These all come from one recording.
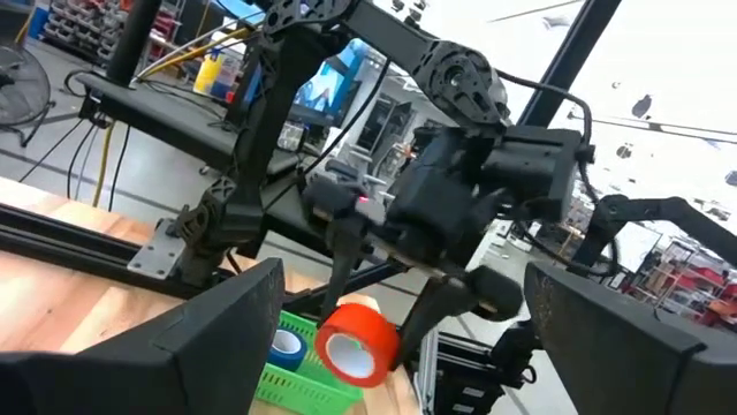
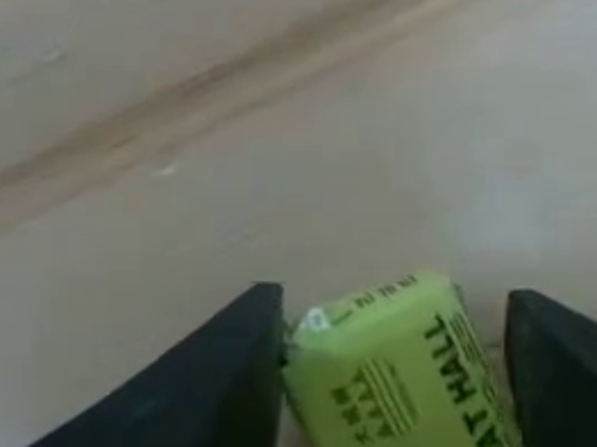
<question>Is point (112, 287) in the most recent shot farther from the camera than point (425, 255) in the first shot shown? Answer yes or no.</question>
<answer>No</answer>
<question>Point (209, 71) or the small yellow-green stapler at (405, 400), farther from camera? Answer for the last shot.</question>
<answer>Point (209, 71)</answer>
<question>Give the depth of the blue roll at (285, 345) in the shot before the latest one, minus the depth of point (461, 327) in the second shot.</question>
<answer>38.2 cm</answer>
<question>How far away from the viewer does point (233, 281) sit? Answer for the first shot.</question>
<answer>8.9 cm</answer>
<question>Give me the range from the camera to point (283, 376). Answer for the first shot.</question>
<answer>43.6 cm</answer>
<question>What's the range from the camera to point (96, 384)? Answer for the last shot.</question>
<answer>12.2 cm</answer>
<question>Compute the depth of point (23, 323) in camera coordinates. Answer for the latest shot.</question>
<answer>12.2 cm</answer>
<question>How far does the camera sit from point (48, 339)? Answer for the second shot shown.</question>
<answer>12.2 cm</answer>
